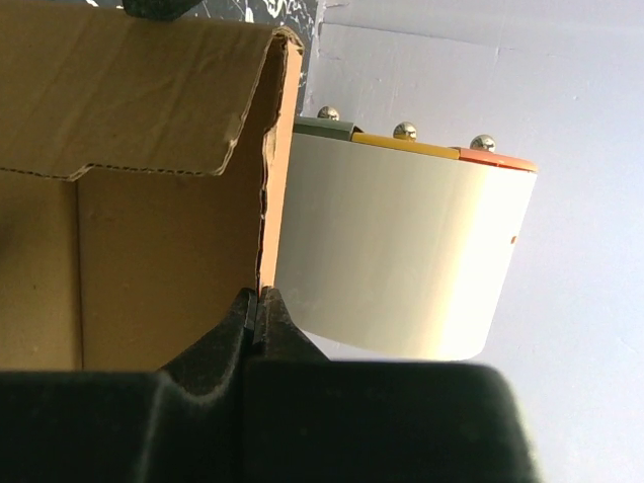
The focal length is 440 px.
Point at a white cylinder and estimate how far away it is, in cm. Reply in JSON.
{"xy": [404, 219], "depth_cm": 33.3}
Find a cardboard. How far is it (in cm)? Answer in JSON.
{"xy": [73, 129], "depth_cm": 9.5}
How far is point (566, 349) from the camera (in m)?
0.604
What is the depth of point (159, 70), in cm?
10.1
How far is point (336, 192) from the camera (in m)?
0.349
